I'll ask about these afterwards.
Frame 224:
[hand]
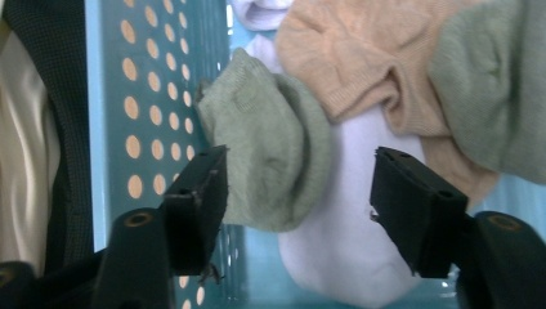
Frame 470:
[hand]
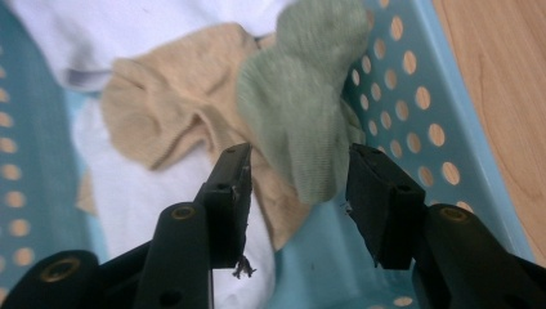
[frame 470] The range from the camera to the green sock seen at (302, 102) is 11cm.
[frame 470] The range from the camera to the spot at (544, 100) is 18cm.
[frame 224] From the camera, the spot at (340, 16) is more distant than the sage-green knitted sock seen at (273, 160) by 3cm.
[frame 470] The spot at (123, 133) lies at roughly 15cm from the camera.
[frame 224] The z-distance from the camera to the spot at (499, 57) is 12cm.
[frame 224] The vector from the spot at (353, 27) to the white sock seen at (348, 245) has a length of 11cm.
